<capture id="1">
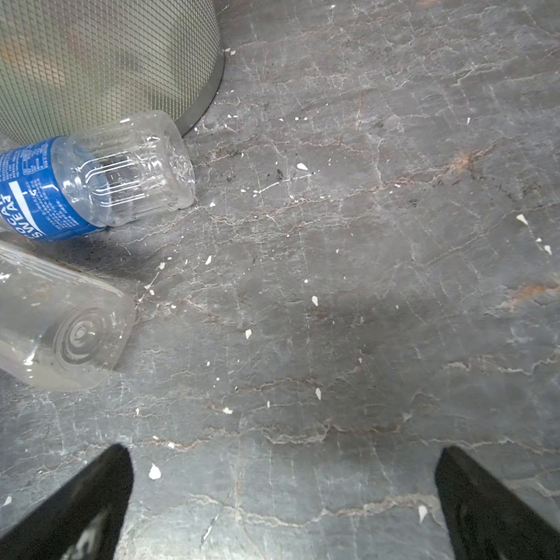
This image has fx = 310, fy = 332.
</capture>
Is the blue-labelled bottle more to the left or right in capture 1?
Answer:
left
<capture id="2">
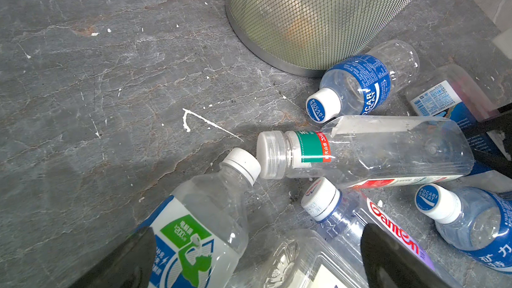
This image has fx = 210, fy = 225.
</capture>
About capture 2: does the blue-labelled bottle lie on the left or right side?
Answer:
right
